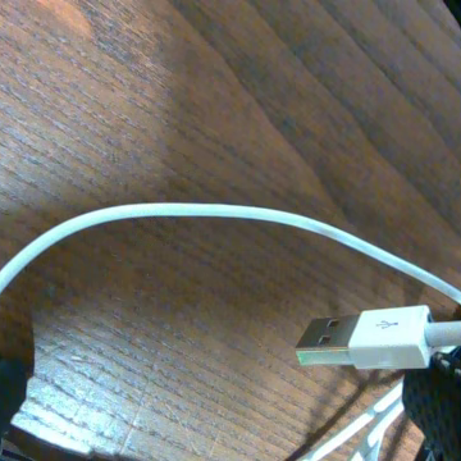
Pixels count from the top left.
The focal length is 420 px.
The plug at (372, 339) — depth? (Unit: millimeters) 96 mm
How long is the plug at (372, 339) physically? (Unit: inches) 1.2 in
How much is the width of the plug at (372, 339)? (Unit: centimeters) 1.4 cm
